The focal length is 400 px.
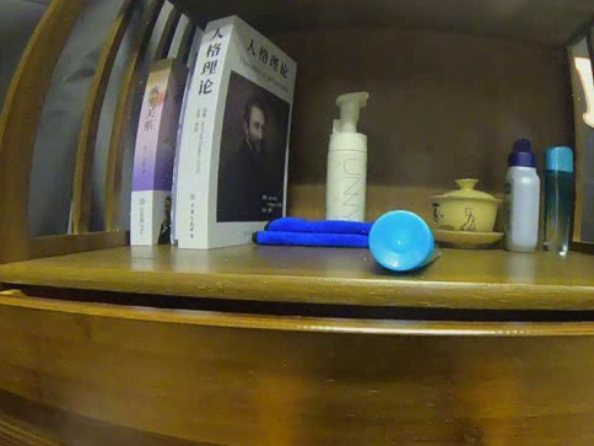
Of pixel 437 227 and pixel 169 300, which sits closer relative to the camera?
pixel 169 300

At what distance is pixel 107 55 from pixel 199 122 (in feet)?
0.484

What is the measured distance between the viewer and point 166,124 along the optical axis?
424 mm

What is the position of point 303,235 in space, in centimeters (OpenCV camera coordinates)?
(0.6, 1.3, 39.5)

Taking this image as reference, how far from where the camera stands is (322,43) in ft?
1.871

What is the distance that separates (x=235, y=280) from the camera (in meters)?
0.197

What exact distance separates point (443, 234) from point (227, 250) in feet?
0.713

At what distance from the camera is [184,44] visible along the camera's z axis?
49.5 centimetres

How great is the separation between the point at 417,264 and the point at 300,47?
1.698 feet

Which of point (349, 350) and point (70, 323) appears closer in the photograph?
point (349, 350)

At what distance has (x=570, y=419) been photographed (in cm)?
11.0

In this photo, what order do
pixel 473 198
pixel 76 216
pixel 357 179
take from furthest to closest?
pixel 357 179 > pixel 473 198 > pixel 76 216

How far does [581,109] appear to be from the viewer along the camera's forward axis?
43.8 centimetres

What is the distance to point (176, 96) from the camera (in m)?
0.430

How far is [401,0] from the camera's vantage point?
456 mm

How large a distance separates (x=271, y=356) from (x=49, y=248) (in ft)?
0.902

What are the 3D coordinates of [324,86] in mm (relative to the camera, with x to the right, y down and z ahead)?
(31, -234, 569)

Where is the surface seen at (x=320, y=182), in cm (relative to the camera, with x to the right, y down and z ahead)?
(3.2, -6.5, 56.2)

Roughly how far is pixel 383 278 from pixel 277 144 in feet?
1.115

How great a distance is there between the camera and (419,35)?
538 mm

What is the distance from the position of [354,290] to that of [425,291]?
0.106 ft

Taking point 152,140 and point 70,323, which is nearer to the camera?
point 70,323

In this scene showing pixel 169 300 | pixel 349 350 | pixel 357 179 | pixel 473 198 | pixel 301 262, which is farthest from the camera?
pixel 357 179
